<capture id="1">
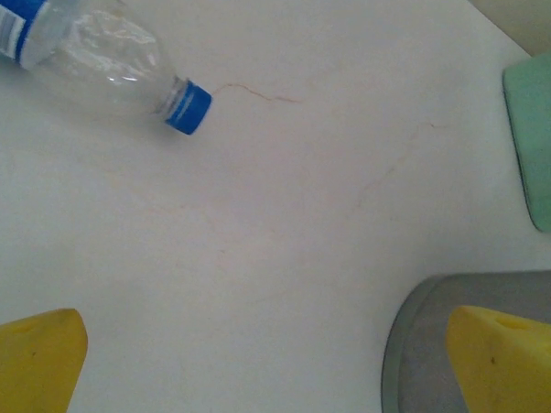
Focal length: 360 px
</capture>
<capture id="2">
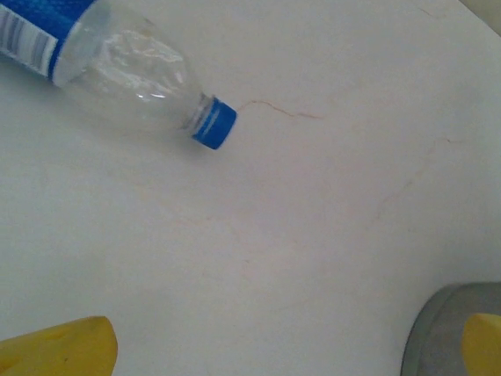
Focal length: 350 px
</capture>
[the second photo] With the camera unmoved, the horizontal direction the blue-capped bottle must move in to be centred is right.
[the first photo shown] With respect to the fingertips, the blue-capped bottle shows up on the left side of the frame.
